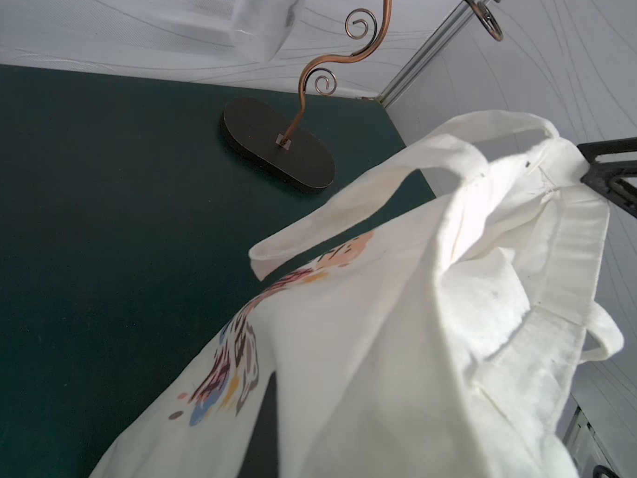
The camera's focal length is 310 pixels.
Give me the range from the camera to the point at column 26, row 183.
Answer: 295 mm
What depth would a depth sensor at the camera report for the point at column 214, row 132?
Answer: 460 mm
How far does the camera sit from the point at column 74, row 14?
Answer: 329 mm
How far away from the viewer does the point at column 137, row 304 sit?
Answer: 316 mm
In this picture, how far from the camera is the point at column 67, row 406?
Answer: 258 mm
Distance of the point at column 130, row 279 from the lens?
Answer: 320 mm
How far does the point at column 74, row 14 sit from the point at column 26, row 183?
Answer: 201 mm
